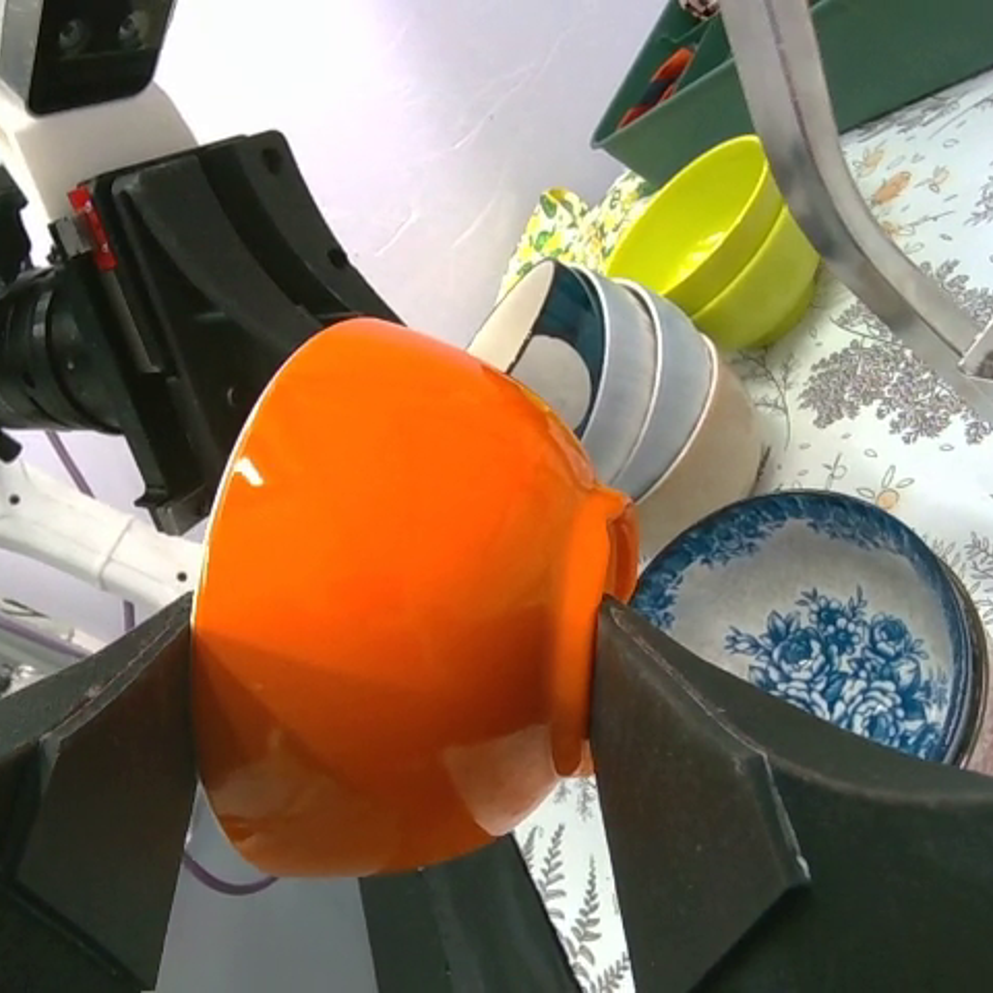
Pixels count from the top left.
1. In the left-right direction, how far is the beige bowl near (712, 474) from the fingers? Tell me briefly.
Just about 13.5 centimeters right.
2. The yellow bowl near (708, 218) — left of the gripper or not? (Y/N)
N
3. Which is closer to the end-of-arm tool, the blue-flowered bowl near (805, 590) or the orange bowl near (418, 543)? Answer in a sentence.
Closest is the orange bowl.
4. How far is the beige bowl near (712, 474) from where the picture was taken? Answer in a sentence.
It's roughly 35.8 centimeters from the lens.
5. Along the gripper's pointing direction, how far is the fingertip plane from the yellow bowl near (708, 218)? Tell me briefly.
34.1 centimeters more.
